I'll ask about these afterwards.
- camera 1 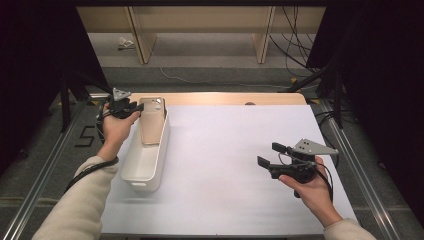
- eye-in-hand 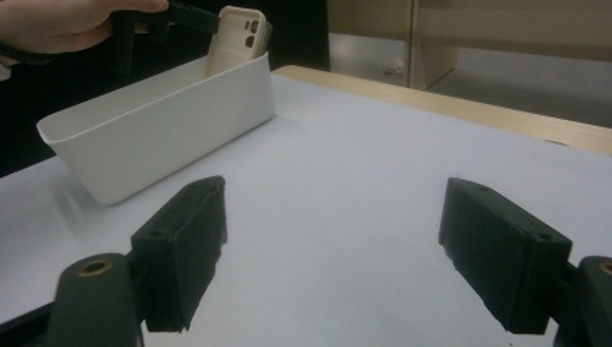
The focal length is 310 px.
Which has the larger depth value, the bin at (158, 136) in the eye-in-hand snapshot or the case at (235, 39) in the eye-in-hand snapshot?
the case
